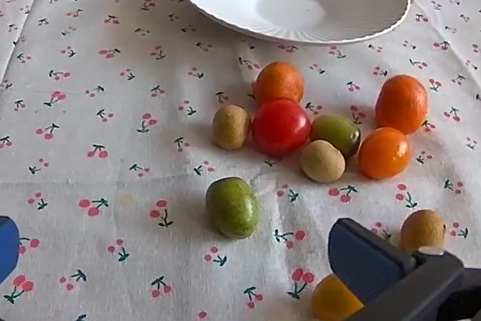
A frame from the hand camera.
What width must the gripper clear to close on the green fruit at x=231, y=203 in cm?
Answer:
About 2.8 centimetres.
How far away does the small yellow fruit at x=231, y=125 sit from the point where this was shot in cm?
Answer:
About 30.3 centimetres.
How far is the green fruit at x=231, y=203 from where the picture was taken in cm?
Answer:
About 25.4 centimetres.
